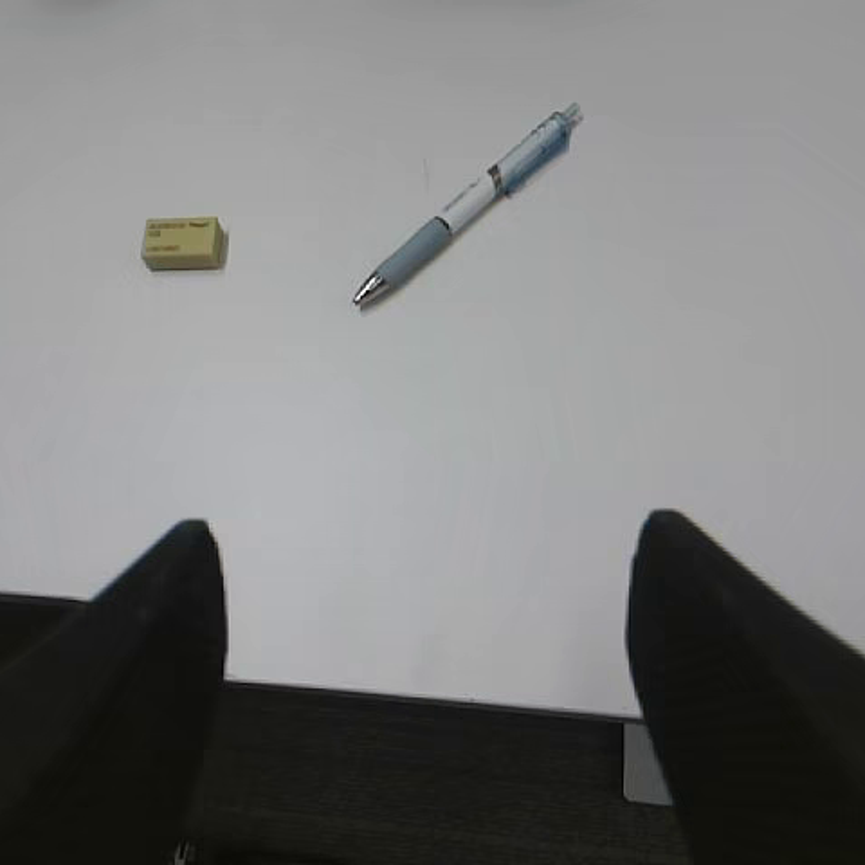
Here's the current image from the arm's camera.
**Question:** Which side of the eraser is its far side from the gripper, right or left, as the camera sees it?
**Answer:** Left.

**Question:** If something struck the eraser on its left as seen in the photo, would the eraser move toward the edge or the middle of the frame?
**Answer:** The middle.

